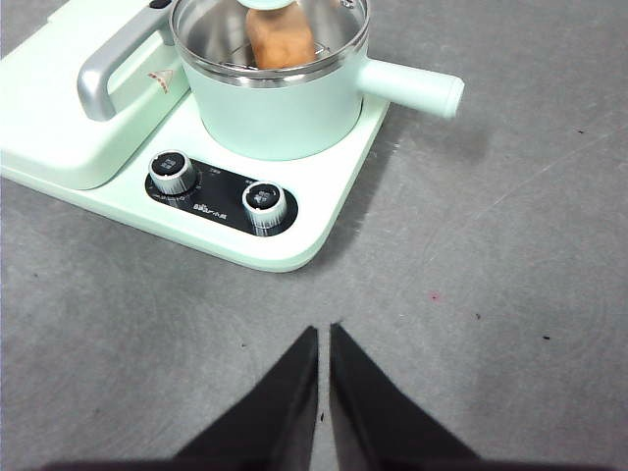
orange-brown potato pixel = (280, 38)
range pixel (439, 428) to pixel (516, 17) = 643 mm
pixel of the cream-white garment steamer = no cream-white garment steamer in this image
